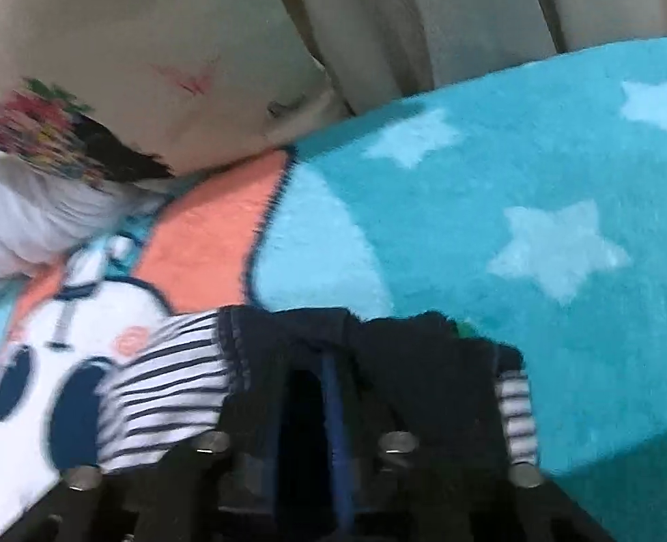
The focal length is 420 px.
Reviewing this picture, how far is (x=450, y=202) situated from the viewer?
0.193m

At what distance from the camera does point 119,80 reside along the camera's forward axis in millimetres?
207

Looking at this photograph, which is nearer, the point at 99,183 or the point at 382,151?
the point at 382,151

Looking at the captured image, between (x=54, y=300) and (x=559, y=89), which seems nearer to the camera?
(x=559, y=89)

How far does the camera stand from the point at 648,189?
0.467 ft

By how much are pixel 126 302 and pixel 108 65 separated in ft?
0.539

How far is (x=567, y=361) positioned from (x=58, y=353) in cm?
35.0

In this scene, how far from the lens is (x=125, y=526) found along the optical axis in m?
0.066

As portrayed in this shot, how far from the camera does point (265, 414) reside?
9.5 cm

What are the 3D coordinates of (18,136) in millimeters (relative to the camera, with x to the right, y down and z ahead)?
(-236, -99, 238)

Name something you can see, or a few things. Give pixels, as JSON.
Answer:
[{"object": "pants", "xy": [310, 334]}]

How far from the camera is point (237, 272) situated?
23.5 centimetres

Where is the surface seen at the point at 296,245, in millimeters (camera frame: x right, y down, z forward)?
(-20, -14, 225)

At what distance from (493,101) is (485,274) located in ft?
0.386

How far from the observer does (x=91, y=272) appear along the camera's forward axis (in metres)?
0.336

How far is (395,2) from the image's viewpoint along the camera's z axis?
22.3 cm

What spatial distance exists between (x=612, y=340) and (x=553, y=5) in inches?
8.37

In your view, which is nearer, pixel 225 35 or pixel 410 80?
pixel 225 35
